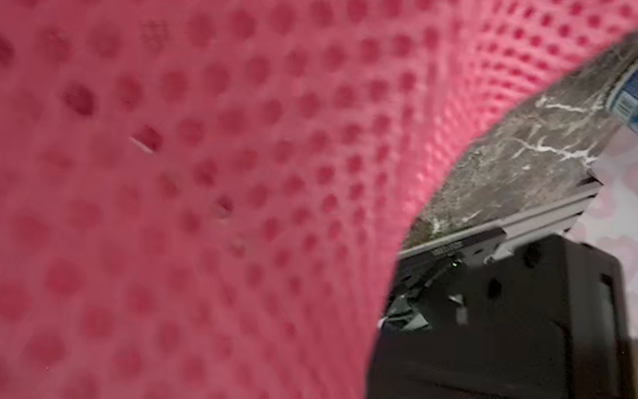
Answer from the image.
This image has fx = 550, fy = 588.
Input: Is the point at (599, 281) less than 7 cm away from where the picture was taken?
A: Yes B: No
Output: B
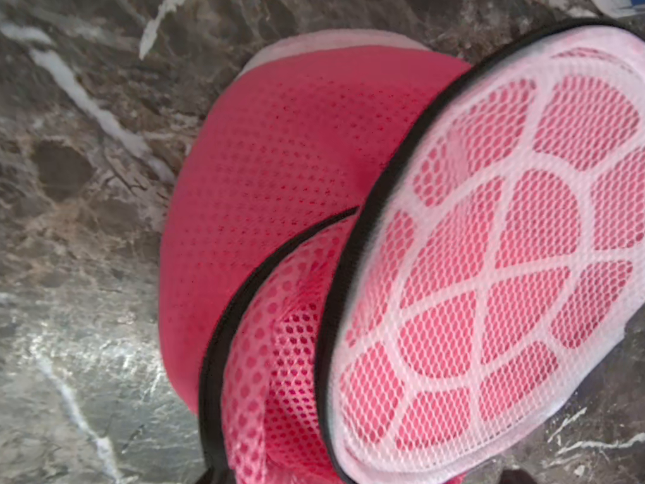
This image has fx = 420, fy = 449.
Input: Is the point at (380, 353) less than 19 cm away from where the picture was taken?
A: Yes B: No
Output: A
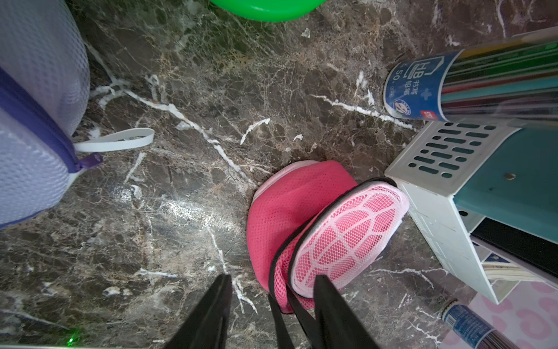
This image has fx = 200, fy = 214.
Input: Is the point at (355, 39) less than 47 cm away from where the picture was taken?
A: Yes B: No
Output: A
